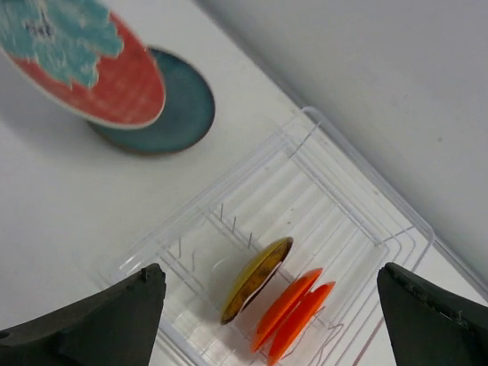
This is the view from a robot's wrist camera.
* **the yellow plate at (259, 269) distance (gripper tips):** 30.2cm.
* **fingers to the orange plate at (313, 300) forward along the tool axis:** 13.4cm.
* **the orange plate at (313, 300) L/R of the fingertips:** Right.
